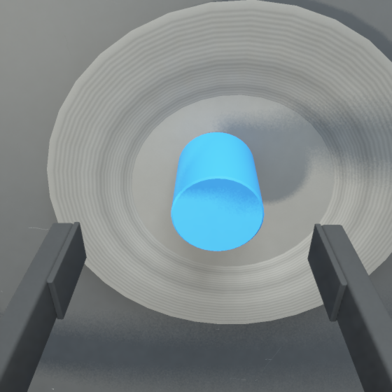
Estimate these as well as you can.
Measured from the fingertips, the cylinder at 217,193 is 0.045 m away.
